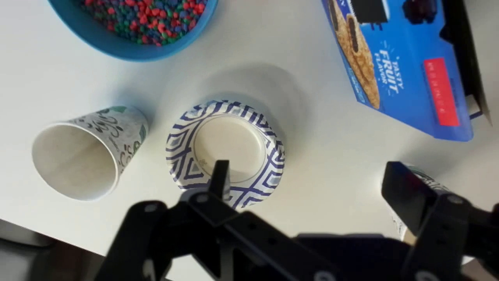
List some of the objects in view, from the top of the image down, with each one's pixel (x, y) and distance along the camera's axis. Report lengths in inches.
- colorful candy: [157, 22], 11.9 in
- blue bowl: [96, 35], 11.7 in
- blue snack box: [414, 63], 7.9 in
- patterned paper bowl: [212, 131], 15.2 in
- patterned paper cup: [84, 157], 13.5 in

